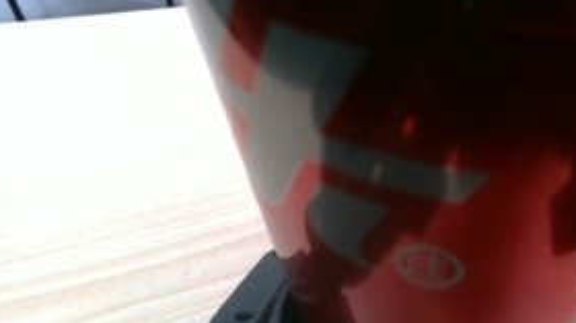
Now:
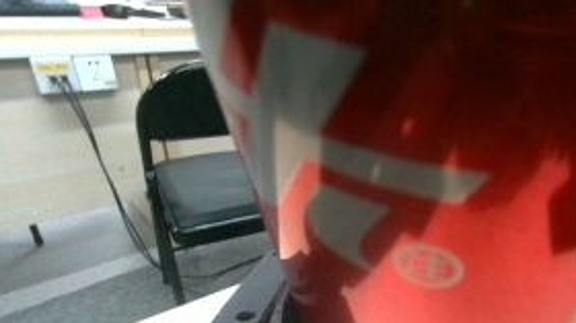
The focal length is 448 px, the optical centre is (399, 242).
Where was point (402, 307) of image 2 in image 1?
moved
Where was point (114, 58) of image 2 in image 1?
out of view
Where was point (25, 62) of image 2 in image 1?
out of view
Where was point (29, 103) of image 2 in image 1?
out of view
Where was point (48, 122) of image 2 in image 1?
out of view
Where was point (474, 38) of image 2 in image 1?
on the gripper
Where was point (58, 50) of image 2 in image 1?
out of view
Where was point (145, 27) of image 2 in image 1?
out of view
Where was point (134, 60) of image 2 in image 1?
out of view
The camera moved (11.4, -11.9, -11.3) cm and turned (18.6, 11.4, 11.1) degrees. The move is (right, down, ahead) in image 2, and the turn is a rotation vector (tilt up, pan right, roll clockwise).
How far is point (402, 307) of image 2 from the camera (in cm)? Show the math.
Same point in image 1: it moved, so can't triangulate
Depth: about 5.1 cm
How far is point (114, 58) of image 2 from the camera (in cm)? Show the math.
Same point in image 1: out of view, so can't triangulate
Depth: about 117.9 cm
